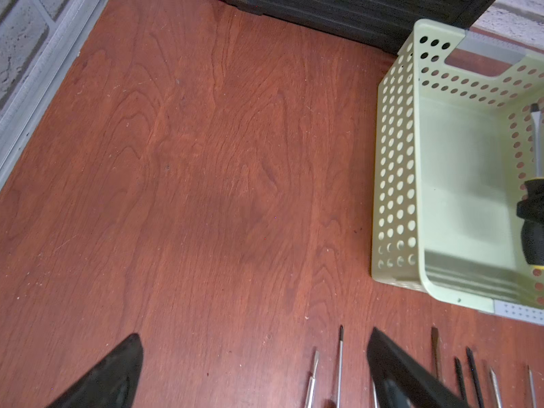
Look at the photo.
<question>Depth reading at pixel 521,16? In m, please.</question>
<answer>0.433 meters</answer>
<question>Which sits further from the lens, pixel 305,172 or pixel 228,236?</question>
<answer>pixel 305,172</answer>
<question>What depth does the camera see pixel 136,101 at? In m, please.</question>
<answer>0.285 meters</answer>
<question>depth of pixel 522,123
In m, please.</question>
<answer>0.343 meters</answer>
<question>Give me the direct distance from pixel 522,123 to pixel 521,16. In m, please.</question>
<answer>0.238 meters</answer>
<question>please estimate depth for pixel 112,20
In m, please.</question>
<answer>0.314 meters</answer>
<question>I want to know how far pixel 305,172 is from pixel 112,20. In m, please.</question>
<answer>0.340 meters</answer>
